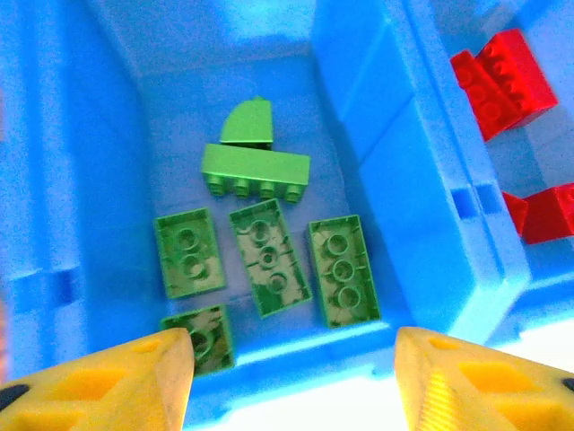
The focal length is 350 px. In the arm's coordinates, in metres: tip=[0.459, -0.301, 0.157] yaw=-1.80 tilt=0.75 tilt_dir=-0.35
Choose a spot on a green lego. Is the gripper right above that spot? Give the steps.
Green lego: at (278, 280)
Going straight down, the gripper lands at: (268, 333)
Error right in the image ≈ 0.004 m
Error up in the image ≈ 0.030 m
Image right, in the arm's axes = (cos(yaw), sin(yaw)) = (cos(-1.80), sin(-1.80)) = (-0.227, -0.974)
Image up, in the arm's axes = (-sin(yaw), cos(yaw)) = (0.974, -0.227)
Move = error right × image right + error up × image up = 0.004 × (-0.227, -0.974) + 0.030 × (0.974, -0.227) = (0.028, -0.011) m
Target = tip + move = (0.459, -0.301) + (0.028, -0.011) = (0.487, -0.312) m
Length of the move = √(0.028² + (-0.011)²) = 0.030 m
Lined up (within 0.02 m)? 0.030 ≥ 0.02, so no
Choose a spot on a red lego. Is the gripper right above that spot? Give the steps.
Red lego: at (551, 206)
Going straight down, the gripper lands at: (268, 333)
Error right in the image ≈ 0.176 m
Error up in the image ≈ 0.074 m
Image right, in the arm's axes = (cos(yaw), sin(yaw)) = (cos(-1.80), sin(-1.80)) = (-0.227, -0.974)
Image up, in the arm's axes = (-sin(yaw), cos(yaw)) = (0.974, -0.227)
Move = error right × image right + error up × image up = 0.176 × (-0.227, -0.974) + 0.074 × (0.974, -0.227) = (0.032, -0.188) m
Target = tip + move = (0.459, -0.301) + (0.032, -0.188) = (0.491, -0.489) m
Length of the move = √(0.032² + (-0.188)²) = 0.191 m
Lined up (within 0.02 m)? 0.191 ≥ 0.02, so no
